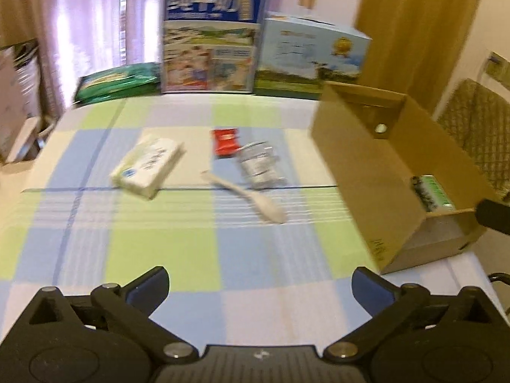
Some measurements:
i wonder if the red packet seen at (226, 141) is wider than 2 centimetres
Yes.
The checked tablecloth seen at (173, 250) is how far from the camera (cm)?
34.9
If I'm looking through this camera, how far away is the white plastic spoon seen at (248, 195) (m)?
0.421
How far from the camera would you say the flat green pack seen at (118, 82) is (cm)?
55.3
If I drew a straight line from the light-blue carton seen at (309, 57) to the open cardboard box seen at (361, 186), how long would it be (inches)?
15.1
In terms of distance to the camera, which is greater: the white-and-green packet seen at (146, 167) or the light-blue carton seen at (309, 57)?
light-blue carton
